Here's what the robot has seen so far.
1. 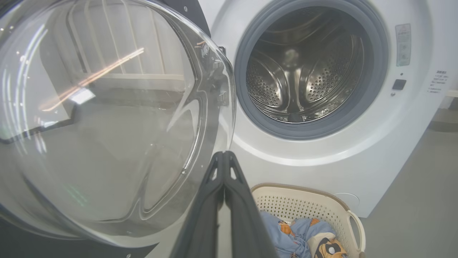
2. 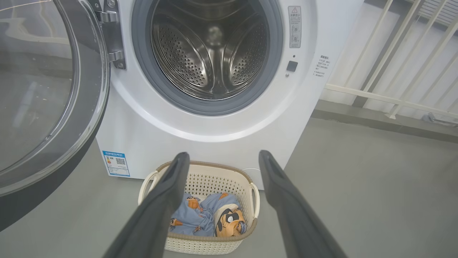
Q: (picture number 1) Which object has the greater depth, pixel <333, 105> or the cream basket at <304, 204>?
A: That would be the cream basket at <304, 204>.
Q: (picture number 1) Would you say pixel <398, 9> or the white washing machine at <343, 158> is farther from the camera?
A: The white washing machine at <343, 158> sits farther back.
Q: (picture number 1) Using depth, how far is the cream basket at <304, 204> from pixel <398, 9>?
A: About 20.2 inches, straight-line.
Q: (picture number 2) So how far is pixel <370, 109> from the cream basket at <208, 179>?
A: Best guess: 60.2 inches.
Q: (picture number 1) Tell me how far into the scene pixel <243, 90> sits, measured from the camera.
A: Estimated at 16.7 inches.
